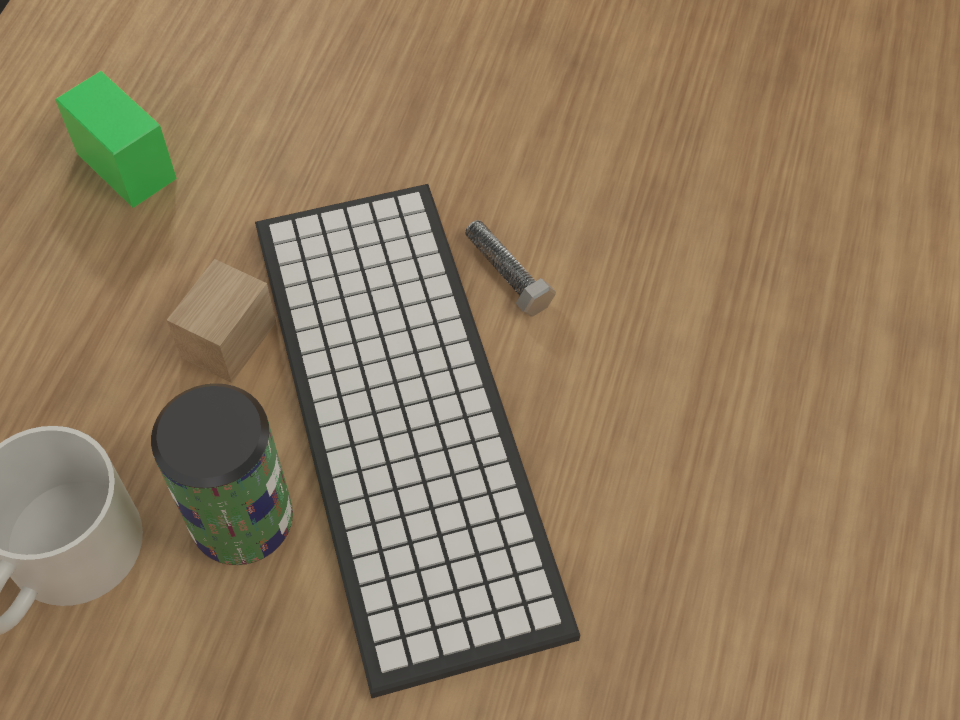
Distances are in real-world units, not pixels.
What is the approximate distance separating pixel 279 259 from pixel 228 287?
0.201ft

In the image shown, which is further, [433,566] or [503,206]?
[503,206]

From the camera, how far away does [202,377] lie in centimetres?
87.2

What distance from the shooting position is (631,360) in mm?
881

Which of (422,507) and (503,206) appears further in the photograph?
(503,206)

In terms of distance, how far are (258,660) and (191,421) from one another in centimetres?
15.9

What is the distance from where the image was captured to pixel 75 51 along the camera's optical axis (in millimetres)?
1025

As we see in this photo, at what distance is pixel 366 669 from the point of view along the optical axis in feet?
2.479

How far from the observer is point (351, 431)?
2.733 ft

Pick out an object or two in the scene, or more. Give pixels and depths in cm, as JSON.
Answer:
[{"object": "keyboard", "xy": [411, 444], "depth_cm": 83.1}, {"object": "block", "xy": [222, 320], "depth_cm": 83.8}]

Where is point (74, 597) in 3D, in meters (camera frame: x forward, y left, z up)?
(0.779, 0.247, -0.145)

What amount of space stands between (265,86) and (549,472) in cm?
39.9

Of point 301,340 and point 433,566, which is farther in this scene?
point 301,340

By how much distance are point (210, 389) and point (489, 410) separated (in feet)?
0.652

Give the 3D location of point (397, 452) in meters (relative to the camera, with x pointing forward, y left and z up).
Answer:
(0.825, 0.053, -0.060)

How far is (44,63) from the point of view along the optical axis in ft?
3.339

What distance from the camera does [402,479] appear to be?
81.5 centimetres

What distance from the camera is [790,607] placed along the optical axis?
0.791m
